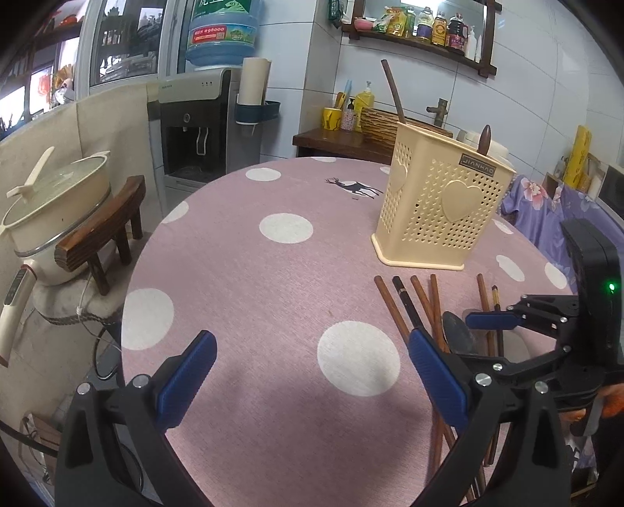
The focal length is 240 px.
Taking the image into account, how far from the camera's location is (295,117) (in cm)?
80.7

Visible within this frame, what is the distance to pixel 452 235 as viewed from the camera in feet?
0.819

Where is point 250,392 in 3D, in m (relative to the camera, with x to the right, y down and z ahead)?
(-0.043, 0.091, 0.147)

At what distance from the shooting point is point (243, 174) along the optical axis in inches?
17.24

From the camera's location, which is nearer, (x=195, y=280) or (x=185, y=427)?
(x=185, y=427)

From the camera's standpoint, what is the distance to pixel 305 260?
26.3cm

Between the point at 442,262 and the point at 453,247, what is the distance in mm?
26

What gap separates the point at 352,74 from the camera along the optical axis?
0.925 metres

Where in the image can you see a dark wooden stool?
[105, 234]

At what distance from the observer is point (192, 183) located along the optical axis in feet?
2.588

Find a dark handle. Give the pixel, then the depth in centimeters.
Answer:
[484,137], 21.8 centimeters

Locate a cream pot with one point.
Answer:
[59,195]

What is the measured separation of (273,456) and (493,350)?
228mm

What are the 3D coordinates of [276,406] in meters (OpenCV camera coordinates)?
(-0.025, 0.099, 0.142)

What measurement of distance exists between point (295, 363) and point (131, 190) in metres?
0.402

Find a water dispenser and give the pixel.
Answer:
(195, 117)

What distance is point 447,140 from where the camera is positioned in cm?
17.2

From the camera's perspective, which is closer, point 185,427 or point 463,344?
point 185,427

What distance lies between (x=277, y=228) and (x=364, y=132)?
2.449 feet

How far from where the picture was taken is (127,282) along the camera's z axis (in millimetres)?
339

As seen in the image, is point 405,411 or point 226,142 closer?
point 405,411
